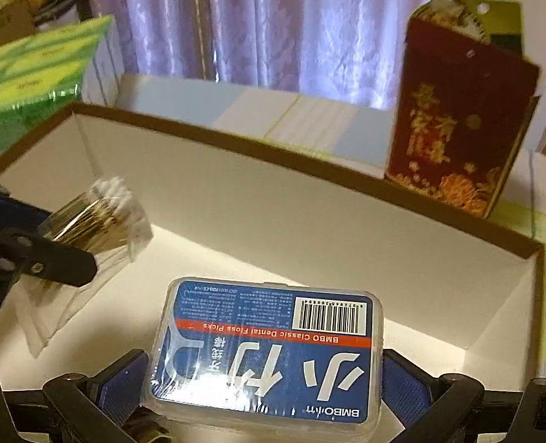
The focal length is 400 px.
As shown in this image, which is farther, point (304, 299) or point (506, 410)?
point (304, 299)

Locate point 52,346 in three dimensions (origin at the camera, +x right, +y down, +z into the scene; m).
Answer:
(-0.166, 0.091, 0.263)

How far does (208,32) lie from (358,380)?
1416 millimetres

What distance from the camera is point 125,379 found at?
0.11 m

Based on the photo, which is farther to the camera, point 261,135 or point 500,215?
point 261,135

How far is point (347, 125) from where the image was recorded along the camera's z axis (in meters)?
0.45

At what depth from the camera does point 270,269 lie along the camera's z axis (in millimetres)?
303

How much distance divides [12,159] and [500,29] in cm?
36.4

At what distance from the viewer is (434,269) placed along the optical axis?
0.22 meters

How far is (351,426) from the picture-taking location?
0.344 feet

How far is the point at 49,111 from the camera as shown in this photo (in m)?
0.35

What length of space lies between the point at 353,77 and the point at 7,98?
1180mm

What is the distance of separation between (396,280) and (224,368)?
0.16 m

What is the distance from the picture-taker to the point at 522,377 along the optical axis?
138 millimetres

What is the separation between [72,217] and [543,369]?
325 millimetres

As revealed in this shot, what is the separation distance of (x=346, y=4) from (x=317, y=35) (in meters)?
0.16

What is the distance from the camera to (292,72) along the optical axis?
1403mm

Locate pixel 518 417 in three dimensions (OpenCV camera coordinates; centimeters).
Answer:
(4.9, 3.8, 6.3)

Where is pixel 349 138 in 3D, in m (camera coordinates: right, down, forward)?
(0.083, -0.091, 0.432)

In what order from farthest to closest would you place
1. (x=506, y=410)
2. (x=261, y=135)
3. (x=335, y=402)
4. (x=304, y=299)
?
1. (x=261, y=135)
2. (x=304, y=299)
3. (x=335, y=402)
4. (x=506, y=410)

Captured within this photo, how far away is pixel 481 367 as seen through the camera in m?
0.21

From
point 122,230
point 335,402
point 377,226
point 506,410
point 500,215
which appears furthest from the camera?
point 500,215

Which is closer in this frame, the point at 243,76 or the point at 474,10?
the point at 474,10
